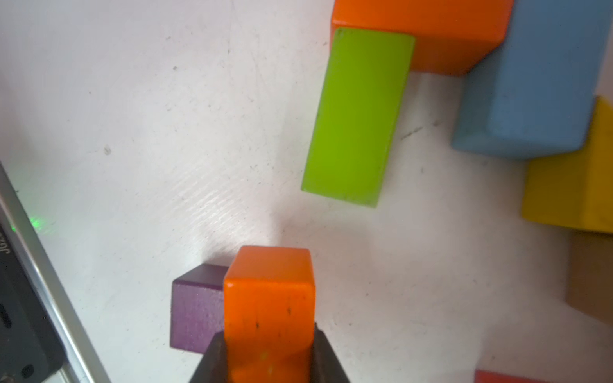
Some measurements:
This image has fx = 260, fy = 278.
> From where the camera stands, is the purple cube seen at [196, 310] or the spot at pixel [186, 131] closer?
the purple cube seen at [196, 310]
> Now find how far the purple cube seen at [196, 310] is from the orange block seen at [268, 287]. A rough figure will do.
6 cm
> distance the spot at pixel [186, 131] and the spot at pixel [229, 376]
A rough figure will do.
12 cm
